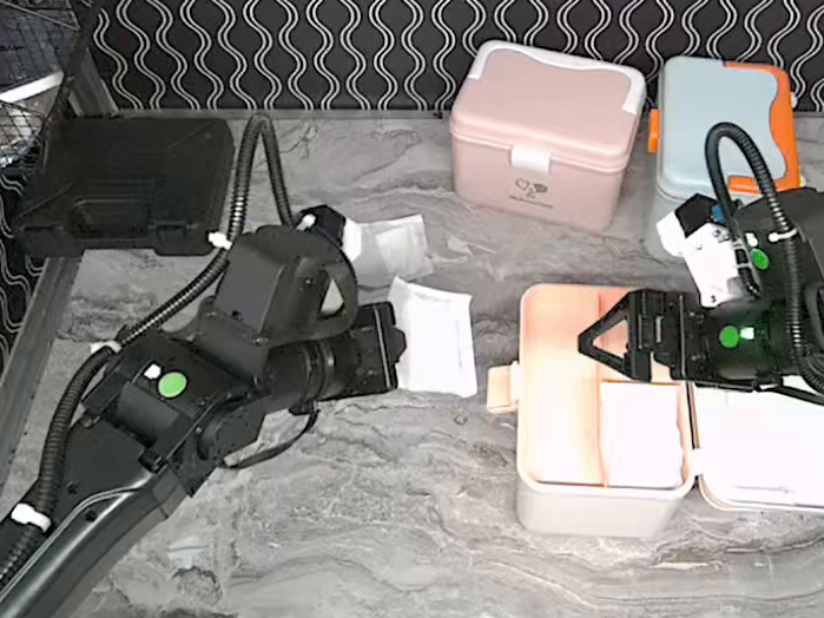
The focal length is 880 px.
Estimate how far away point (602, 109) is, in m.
1.033
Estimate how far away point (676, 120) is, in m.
1.050
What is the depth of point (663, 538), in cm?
87.0
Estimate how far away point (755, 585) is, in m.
0.846
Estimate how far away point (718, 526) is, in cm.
87.9
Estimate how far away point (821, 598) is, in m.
0.836
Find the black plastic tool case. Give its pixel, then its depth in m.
(159, 182), 1.092 m
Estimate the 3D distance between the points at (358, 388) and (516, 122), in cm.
46.4
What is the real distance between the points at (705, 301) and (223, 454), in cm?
36.0
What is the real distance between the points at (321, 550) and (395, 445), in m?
0.127
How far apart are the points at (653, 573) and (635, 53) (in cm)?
66.1
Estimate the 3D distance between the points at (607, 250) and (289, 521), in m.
0.485
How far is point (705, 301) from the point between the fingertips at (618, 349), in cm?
10.4
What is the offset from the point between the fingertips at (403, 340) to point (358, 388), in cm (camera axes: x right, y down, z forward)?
-2.5, 2.1, -9.8
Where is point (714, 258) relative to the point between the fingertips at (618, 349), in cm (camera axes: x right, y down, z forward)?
6.5, -7.9, -5.8
